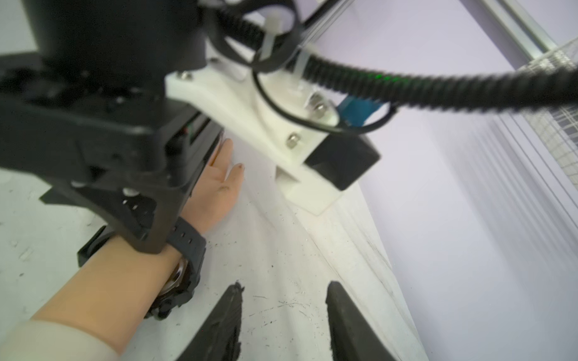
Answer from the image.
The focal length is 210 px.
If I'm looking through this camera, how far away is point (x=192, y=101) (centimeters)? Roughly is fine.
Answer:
7cm.
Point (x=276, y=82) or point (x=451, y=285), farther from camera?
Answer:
Point (x=451, y=285).
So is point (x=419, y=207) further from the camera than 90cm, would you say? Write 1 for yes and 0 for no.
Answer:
0
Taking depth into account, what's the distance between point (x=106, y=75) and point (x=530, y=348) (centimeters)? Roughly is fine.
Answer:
65cm.
